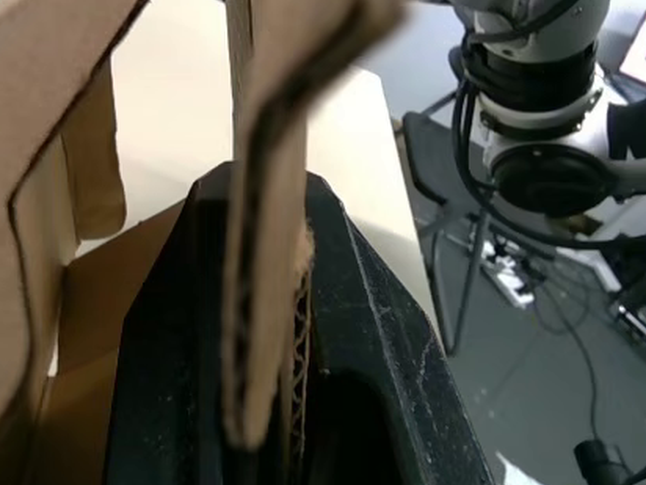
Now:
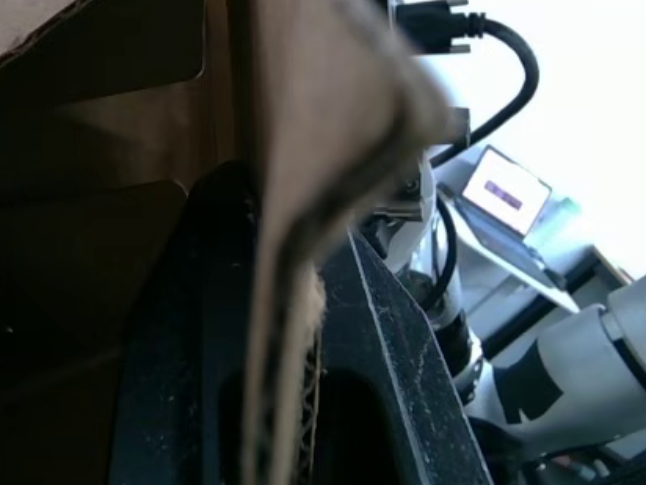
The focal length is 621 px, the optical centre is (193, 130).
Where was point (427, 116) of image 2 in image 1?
on the gripper
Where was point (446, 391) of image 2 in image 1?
on the gripper
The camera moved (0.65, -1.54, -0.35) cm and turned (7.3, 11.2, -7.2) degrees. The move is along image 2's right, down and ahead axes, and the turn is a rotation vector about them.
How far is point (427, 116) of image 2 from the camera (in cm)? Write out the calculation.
In image 1: it moves with the camera, so can't triangulate
Depth by eye ≈ 4.3 cm
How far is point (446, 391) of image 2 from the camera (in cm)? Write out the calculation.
In image 1: it moves with the camera, so can't triangulate
Depth by eye ≈ 6.0 cm
